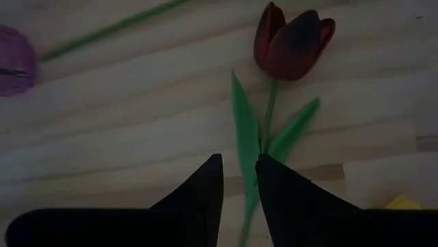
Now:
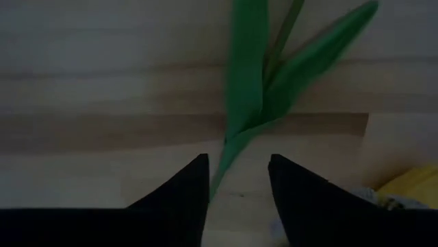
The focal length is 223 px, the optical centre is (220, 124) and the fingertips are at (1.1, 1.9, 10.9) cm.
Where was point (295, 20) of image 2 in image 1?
[273, 113]
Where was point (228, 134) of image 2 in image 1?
[247, 190]
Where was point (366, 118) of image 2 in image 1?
[341, 167]
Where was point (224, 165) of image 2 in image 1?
[249, 214]
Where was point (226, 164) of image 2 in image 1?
[249, 213]
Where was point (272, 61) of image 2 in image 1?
[265, 138]
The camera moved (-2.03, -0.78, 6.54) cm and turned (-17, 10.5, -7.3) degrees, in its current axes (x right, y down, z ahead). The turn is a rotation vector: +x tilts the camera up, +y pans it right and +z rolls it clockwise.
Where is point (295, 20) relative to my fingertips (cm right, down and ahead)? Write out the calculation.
Match in image 1: (273, 113)
Lens distortion: small
With the camera's turn undone = (273, 113) rotated by (17, -10.5, 7.3) degrees = (238, 50)
Disparity in x = 238 - 295 = -57 px
Pixels from centre = 238 - 220 = 18 px
Depth = (focal length * move right - pixels from centre * move ahead) / disparity = (223 * (-2.03) - 18 * 6.54) / (-57) = (-452.69 - 117.72) / (-57) = -570.41 / (-57) = 10.0 cm
Right of the camera = (x - centre x) * depth / focal length = (295 - 220) * 10.0 / 223 = 3.4 cm
Down from the camera = (y - centre y) * depth / focal length = (20 - 124) * 10.0 / 223 = -4.7 cm
Offset = (right, down, depth) - fingertips = (3.4, -4.7, 10.0) - (1.1, 1.9, 10.9) = (2.3, -6.6, -0.9) cm
Between the fingers? no
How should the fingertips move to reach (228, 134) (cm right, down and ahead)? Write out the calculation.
Match in image 1: (247, 190)
Lens distortion: small
With the camera's turn undone = (247, 190) rotated by (17, -10.5, 7.3) degrees = (201, 122)
Disparity in x = 201 - 228 = -27 px
Pixels from centre = 201 - 220 = -19 px
Depth = (focal length * move right - pixels from centre * move ahead) / disparity = (223 * (-2.03) - (-19) * 6.54) / (-27) = (-452.69 - (-124.26)) / (-27) = -328.43 / (-27) = 12.2 cm
Right of the camera = (x - centre x) * depth / focal length = (228 - 220) * 12.2 / 223 = 0.4 cm
Down from the camera = (y - centre y) * depth / focal length = (134 - 124) * 12.2 / 223 = 0.5 cm
Offset = (right, down, depth) - fingertips = (0.4, 0.5, 12.2) - (1.1, 1.9, 10.9) = (-0.7, -1.4, 1.3) cm
Between the fingers? no
